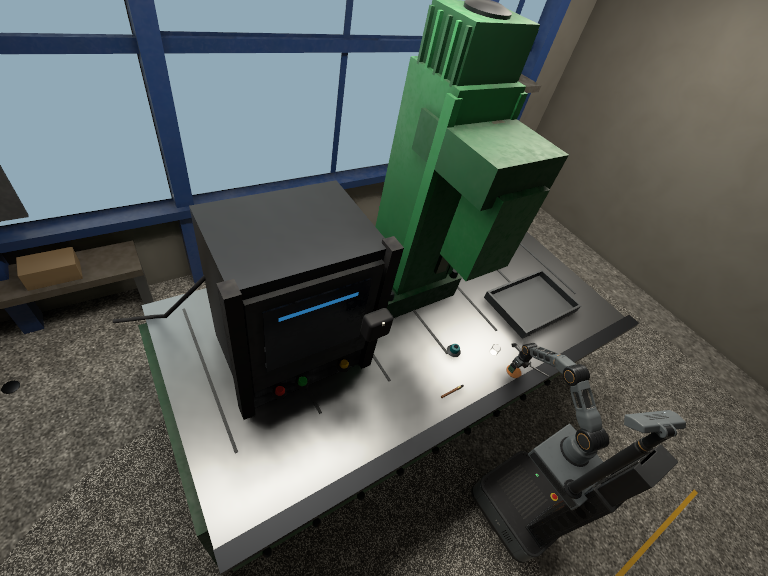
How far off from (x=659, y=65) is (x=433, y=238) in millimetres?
3461

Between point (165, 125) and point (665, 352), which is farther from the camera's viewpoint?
point (665, 352)

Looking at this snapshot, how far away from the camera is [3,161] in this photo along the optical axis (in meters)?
2.302

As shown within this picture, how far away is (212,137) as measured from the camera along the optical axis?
111.54 inches

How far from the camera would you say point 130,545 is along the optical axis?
2238mm

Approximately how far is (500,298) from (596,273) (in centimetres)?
247.0

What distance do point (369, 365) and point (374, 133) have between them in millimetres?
2188

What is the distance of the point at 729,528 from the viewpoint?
291.7cm

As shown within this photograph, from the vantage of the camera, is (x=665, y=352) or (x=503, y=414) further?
(x=665, y=352)

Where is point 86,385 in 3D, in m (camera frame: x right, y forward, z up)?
(-2.064, 2.789, -0.676)

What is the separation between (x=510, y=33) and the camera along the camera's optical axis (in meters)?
1.607

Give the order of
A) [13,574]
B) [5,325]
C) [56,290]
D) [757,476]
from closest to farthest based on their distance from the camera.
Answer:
[13,574], [56,290], [5,325], [757,476]

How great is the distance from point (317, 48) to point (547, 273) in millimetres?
2378

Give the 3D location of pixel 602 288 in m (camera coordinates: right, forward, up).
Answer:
(2.469, 4.542, -0.006)

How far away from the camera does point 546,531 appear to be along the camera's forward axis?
2294 mm

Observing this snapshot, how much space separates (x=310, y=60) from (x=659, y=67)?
3429 mm

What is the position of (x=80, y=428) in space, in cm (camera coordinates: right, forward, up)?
(-196.0, 259.7, -90.8)

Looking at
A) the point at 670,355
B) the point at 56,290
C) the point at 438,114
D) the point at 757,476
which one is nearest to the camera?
the point at 438,114

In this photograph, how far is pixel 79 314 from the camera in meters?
3.149

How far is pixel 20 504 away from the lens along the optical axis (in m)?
2.275

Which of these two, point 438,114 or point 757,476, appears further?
point 757,476

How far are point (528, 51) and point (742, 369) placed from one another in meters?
4.204

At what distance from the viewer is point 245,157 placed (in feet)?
10.073
